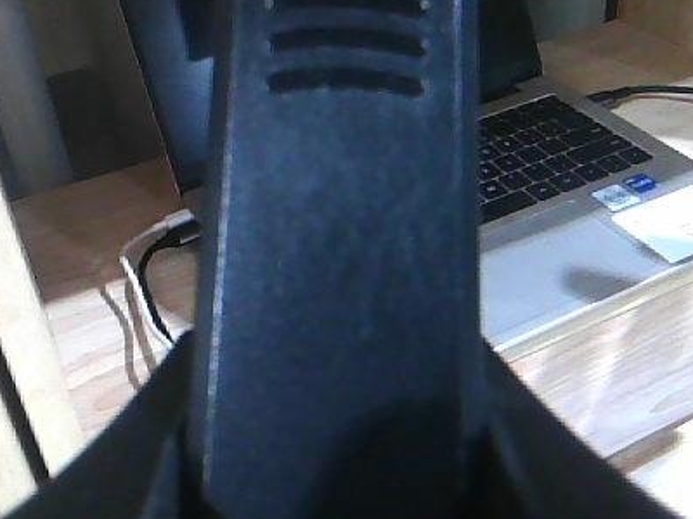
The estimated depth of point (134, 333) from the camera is 49.9 centimeters.
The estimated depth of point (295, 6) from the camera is 9.2 centimeters.
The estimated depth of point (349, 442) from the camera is 9.2 centimeters.
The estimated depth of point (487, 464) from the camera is 9.8 centimeters.
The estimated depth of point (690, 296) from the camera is 53.4 centimeters.
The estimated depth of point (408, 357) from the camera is 9.3 centimeters.
